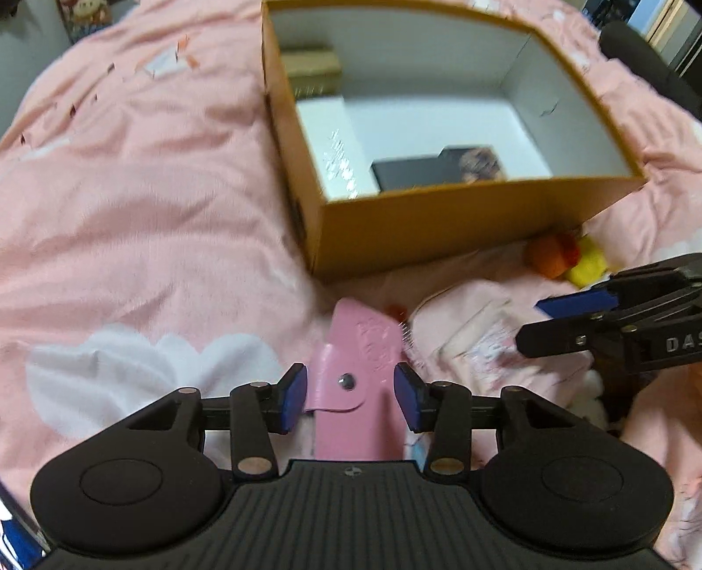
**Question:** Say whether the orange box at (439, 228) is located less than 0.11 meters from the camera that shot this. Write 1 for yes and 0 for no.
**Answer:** 0

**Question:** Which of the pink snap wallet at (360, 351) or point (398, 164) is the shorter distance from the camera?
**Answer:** Looks like the pink snap wallet at (360, 351).

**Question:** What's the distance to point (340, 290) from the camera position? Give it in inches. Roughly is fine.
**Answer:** 9 inches from the camera.

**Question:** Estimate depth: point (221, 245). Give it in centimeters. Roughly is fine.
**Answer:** 17 centimeters from the camera.

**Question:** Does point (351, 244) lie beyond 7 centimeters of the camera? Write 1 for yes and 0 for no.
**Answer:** 1

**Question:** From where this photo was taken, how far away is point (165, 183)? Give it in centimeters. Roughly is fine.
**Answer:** Around 16 centimeters.

